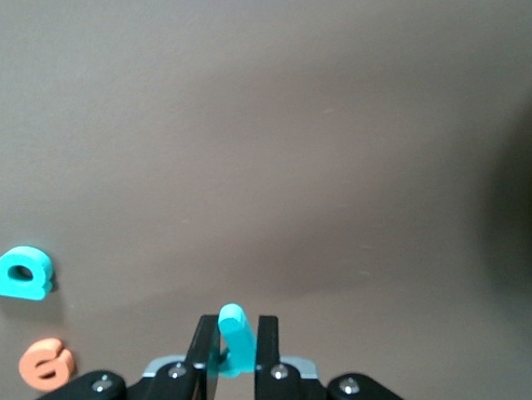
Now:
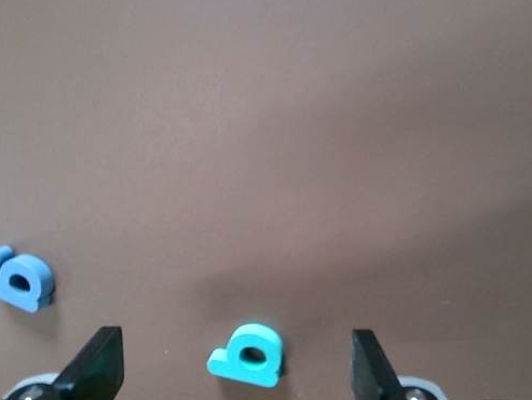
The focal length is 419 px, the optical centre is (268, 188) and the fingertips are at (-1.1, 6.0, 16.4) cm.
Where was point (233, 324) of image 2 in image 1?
[5, 247]
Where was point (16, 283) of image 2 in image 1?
out of view
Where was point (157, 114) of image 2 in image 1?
out of view
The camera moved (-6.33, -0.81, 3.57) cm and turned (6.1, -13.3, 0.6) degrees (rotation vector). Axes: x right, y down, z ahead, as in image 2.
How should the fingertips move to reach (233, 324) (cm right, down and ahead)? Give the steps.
Match in image 1: (5, 247)
Lens distortion: small
With the camera's turn undone = (5, 247) rotated by (-6.1, 13.3, -0.6) degrees = (122, 287)
Disparity in x = 122 - 233 = -111 px
Pixels from centre = 122 - 268 = -146 px
Depth = (focal length * move right - pixels from centre * move ahead) / disparity = (419 * (-6.33) - (-146) * 3.57) / (-111) = (-2652.27 - (-521.22)) / (-111) = -2131.05 / (-111) = 19.2 cm
Right of the camera = (x - centre x) * depth / focal length = (233 - 268) * 19.2 / 419 = -1.6 cm
Down from the camera = (y - centre y) * depth / focal length = (324 - 188) * 19.2 / 419 = 6.2 cm
Offset = (right, down, depth) - fingertips = (-1.6, 6.2, 19.2) - (-1.1, 6.0, 16.4) = (-0.5, 0.2, 2.8) cm
Between the fingers? no
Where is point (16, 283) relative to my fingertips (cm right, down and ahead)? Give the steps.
Match in image 1: out of view, so can't triangulate
Depth by eye ≈ 20.0 cm
Right of the camera ≈ -12.2 cm
Down from the camera ≈ 4.6 cm
Offset = (right, down, depth) - fingertips = (-12.2, 4.6, 20.0) - (-1.1, 6.0, 16.4) = (-11.1, -1.4, 3.6) cm
Between the fingers? no
